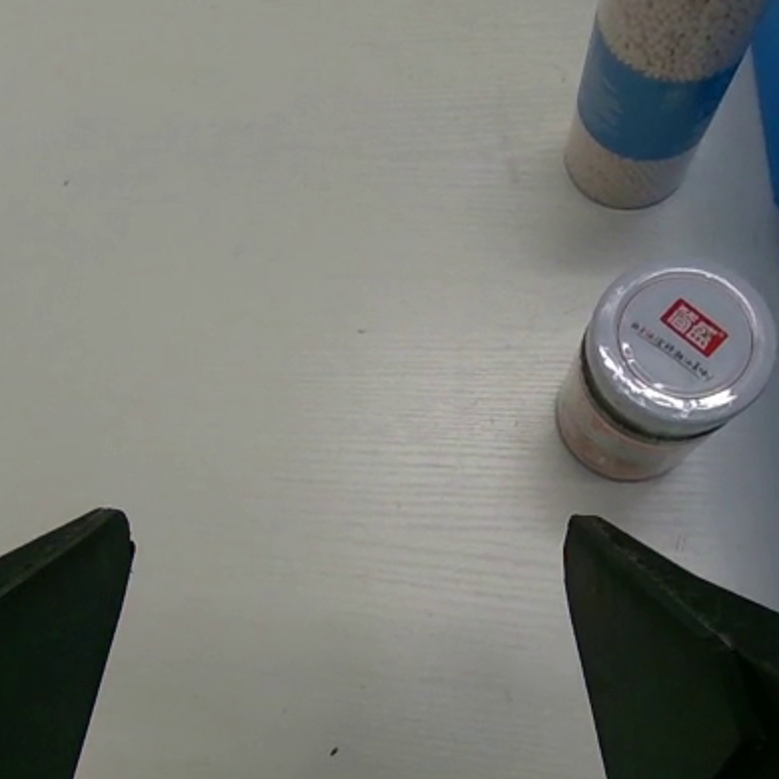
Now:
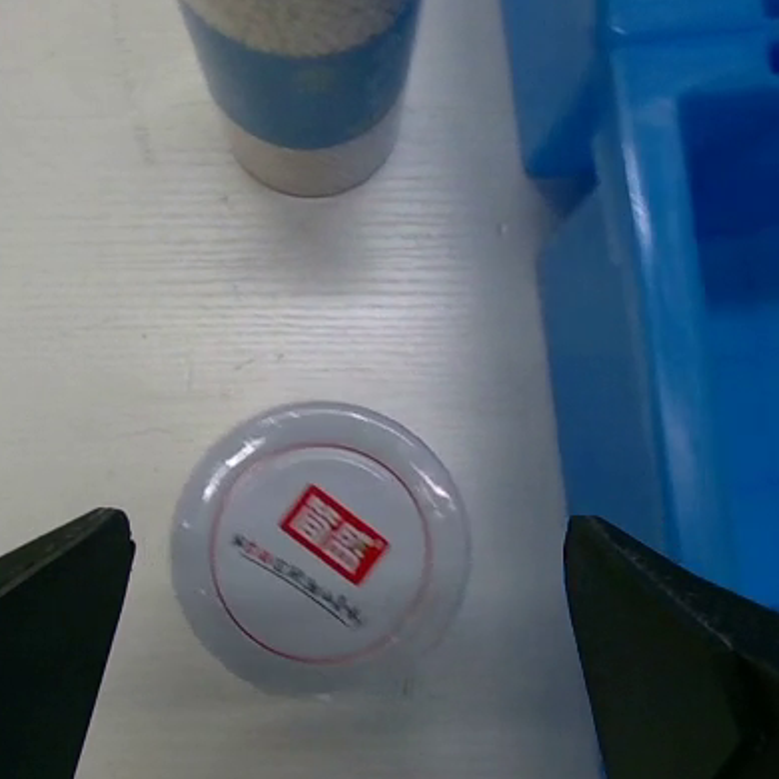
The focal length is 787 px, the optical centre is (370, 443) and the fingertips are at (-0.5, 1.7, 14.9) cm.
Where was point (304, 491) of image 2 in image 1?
[676, 301]
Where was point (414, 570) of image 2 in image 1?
[742, 358]
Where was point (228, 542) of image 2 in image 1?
[630, 327]
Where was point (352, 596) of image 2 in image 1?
[704, 362]
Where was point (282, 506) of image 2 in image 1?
[663, 308]
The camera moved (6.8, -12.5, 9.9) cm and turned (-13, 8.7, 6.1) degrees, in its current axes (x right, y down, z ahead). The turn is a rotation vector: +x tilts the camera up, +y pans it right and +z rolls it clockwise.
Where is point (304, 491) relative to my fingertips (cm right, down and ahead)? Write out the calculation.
Match in image 1: (676, 301)
Lens distortion: small
Without the rotation = (676, 301) rotated by (13, -8.7, -6.1) degrees = (535, 89)
Shift in y = 89 - 491 = -402 px
Pixels from centre = 89 - 443 = -354 px
Depth = (focal length * move down - pixels from centre * move ahead) / shift = (787 * (-12.5) - (-354) * 9.9) / (-402) = (-9837.5 - (-3504.6)) / (-402) = -6332.9 / (-402) = 15.8 cm
Right of the camera = (x - centre x) * depth / focal length = (304 - 370) * 15.8 / 787 = -1.3 cm
Down from the camera = (y - centre y) * depth / focal length = (491 - 443) * 15.8 / 787 = 1.0 cm
From the fingertips = (right, down, depth) - fingertips = (-1.3, 1.0, 15.8) - (-0.5, 1.7, 14.9) = (-0.8, -0.7, 0.9) cm
Between the fingers? maybe
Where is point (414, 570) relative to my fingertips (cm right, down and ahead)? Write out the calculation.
Match in image 1: (742, 358)
Lens distortion: small
Without the rotation = (742, 358) rotated by (13, -8.7, -6.1) degrees = (600, 146)
Shift in y = 146 - 570 = -424 px
Pixels from centre = 146 - 443 = -297 px
Depth = (focal length * move down - pixels from centre * move ahead) / shift = (787 * (-12.5) - (-297) * 9.9) / (-424) = (-9837.5 - (-2940.3)) / (-424) = -6897.2 / (-424) = 16.3 cm
Right of the camera = (x - centre x) * depth / focal length = (414 - 370) * 16.3 / 787 = 0.9 cm
Down from the camera = (y - centre y) * depth / focal length = (570 - 443) * 16.3 / 787 = 2.6 cm
From the fingertips = (right, down, depth) - fingertips = (0.9, 2.6, 16.3) - (-0.5, 1.7, 14.9) = (1.4, 0.9, 1.4) cm
Between the fingers? maybe
